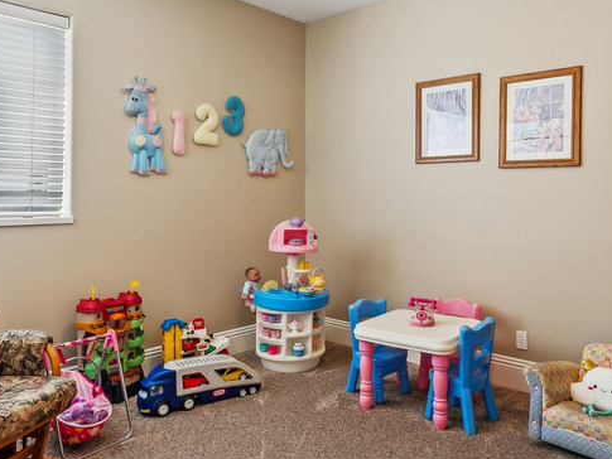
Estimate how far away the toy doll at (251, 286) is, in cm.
398.4
